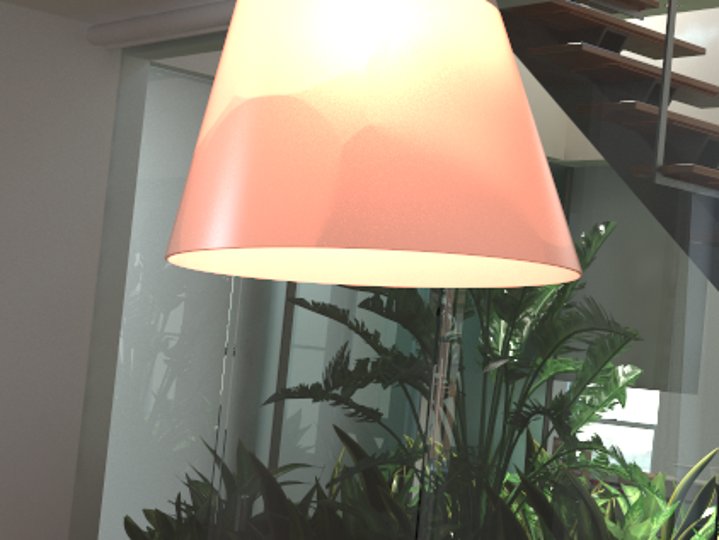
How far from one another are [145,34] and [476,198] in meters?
3.95

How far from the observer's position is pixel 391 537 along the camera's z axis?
390 cm

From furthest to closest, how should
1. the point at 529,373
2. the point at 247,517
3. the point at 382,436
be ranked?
1. the point at 247,517
2. the point at 382,436
3. the point at 529,373

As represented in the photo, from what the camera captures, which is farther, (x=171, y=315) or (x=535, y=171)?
(x=171, y=315)

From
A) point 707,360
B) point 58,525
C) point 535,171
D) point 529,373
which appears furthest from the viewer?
point 58,525

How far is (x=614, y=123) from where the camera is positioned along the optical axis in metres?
3.47

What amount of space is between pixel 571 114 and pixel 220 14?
143 cm

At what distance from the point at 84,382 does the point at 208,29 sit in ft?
4.31

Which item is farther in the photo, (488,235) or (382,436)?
(382,436)

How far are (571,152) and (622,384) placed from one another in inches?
22.7

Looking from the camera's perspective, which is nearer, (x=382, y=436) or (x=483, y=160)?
(x=483, y=160)

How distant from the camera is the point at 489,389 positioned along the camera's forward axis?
368cm

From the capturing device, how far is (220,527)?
448 centimetres

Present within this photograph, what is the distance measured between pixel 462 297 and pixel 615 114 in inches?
24.9

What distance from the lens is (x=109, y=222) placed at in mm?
5226

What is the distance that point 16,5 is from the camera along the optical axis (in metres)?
5.04

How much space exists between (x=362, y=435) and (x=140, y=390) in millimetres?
1172

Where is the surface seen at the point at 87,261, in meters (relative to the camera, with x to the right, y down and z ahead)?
(-0.93, -0.03, 5.23)

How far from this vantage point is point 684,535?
319cm

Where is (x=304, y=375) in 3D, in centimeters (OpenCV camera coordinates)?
(-15, 30, 425)

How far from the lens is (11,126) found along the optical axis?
5.04 m

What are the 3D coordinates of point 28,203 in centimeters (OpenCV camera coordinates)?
(-110, -22, 509)

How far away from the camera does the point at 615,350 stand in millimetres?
3391
